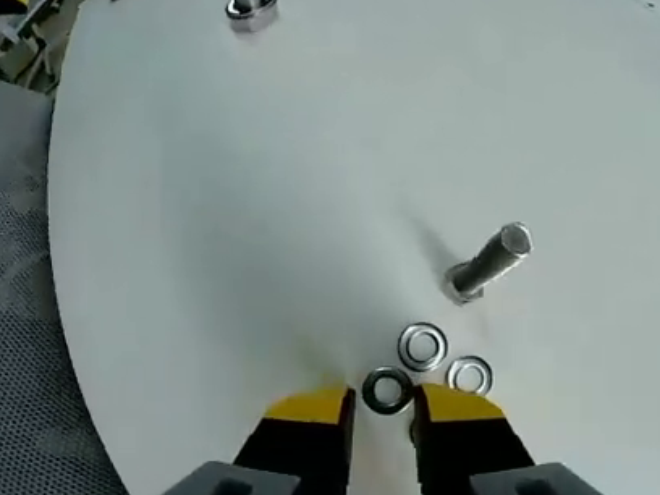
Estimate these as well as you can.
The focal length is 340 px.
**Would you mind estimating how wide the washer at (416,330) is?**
Approximately 1.9 centimetres.

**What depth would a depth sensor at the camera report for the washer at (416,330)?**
Approximately 13.0 centimetres.

